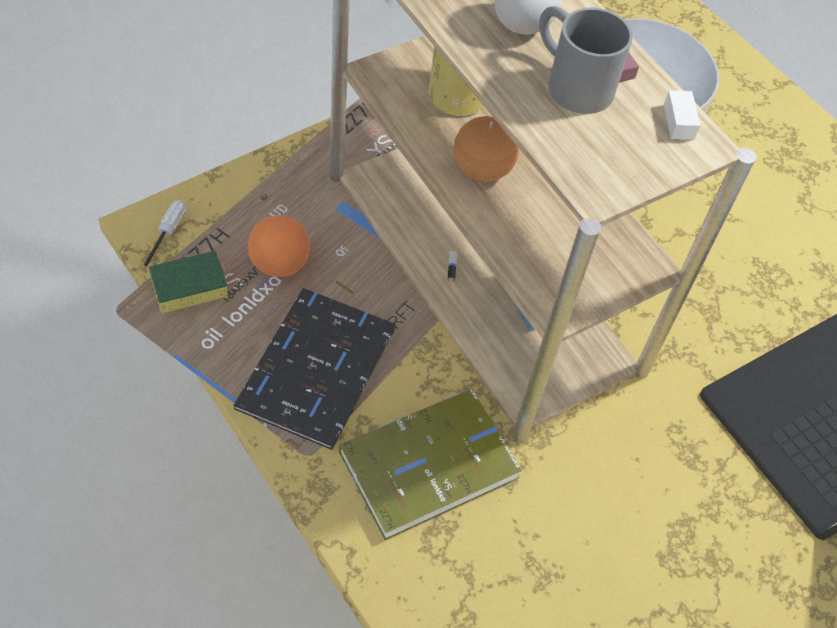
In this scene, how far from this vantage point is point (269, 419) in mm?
1307

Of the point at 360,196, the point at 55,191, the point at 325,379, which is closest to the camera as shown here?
the point at 325,379

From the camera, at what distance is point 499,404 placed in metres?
1.349

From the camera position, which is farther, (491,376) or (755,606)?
(491,376)

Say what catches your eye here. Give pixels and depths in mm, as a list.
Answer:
- book [315, 368]: 1352 mm
- mug [580, 69]: 1024 mm

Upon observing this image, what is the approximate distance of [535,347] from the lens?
1396mm

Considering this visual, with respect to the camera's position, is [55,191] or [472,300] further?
[55,191]

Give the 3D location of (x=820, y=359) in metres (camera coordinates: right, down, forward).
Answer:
(0.522, 0.059, 1.416)

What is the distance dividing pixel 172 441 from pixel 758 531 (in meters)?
1.087

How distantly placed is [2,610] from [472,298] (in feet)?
3.176

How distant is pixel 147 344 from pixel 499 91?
3.930 ft

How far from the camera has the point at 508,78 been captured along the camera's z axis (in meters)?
1.088

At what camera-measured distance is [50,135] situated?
2.346 m

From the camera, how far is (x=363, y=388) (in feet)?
4.418

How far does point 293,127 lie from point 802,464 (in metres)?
1.447

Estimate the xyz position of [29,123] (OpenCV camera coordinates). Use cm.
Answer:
(-84.4, -41.3, 236.1)

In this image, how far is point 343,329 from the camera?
1.386m

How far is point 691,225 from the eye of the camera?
154.0 centimetres
